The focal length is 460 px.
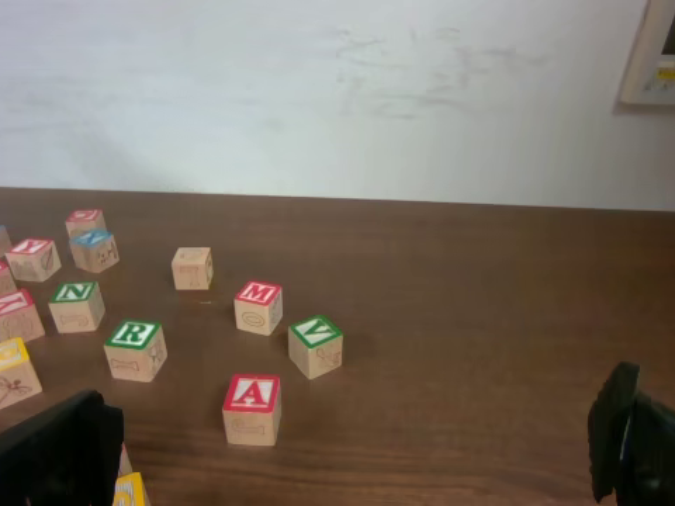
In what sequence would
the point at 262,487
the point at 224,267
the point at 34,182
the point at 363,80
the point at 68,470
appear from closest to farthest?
the point at 68,470, the point at 262,487, the point at 224,267, the point at 363,80, the point at 34,182

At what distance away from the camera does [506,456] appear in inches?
11.23

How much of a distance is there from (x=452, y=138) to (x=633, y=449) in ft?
1.79

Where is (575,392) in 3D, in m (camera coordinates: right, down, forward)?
(0.175, 0.102, 0.334)

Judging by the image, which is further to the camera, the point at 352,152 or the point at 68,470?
the point at 352,152

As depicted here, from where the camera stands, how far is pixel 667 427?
0.242 feet

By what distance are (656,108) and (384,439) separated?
539 millimetres

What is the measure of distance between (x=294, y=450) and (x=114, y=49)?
1.669 ft

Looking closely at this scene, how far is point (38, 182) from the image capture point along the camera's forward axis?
63.4 centimetres

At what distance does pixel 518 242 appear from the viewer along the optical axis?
53.8 centimetres

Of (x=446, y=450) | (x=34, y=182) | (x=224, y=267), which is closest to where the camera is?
(x=446, y=450)

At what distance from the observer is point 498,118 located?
572mm

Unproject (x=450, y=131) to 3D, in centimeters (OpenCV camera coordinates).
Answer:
(14.4, -15.5, 58.3)

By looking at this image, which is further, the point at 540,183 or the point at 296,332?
the point at 540,183

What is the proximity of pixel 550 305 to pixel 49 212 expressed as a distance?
1.928 feet

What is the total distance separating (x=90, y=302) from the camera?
0.37 metres

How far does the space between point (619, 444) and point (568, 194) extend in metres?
0.61

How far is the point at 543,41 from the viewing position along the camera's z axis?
523mm

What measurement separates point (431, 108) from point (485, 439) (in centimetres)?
40.6

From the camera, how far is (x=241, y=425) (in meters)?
0.28

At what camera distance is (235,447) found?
0.931 feet

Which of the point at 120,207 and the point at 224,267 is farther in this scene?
the point at 120,207

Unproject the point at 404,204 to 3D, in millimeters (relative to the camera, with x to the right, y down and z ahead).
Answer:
(91, -66, 622)
